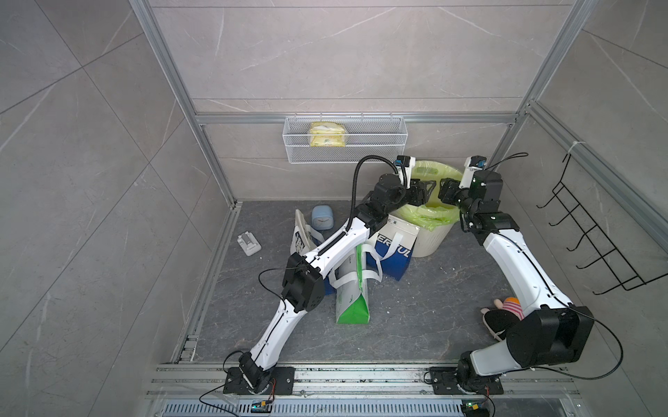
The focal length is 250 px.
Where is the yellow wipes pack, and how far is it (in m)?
(323, 135), 0.886 m
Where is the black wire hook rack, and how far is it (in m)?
(600, 242), 0.677 m
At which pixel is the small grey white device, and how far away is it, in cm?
(247, 241), 105.8 cm
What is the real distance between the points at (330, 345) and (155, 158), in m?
0.792
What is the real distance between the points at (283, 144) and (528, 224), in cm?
93.4
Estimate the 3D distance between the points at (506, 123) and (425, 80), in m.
0.375
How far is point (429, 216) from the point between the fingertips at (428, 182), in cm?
10.7
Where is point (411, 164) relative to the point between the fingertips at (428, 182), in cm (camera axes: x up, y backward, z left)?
3.7, 7.8, 7.5
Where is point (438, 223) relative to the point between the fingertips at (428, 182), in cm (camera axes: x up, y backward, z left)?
-12.9, -1.5, -3.6
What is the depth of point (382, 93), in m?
0.881
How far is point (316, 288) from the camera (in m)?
0.553
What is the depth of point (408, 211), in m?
0.834
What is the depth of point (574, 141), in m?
0.710
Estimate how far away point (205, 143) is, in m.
1.000
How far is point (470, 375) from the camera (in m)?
0.660
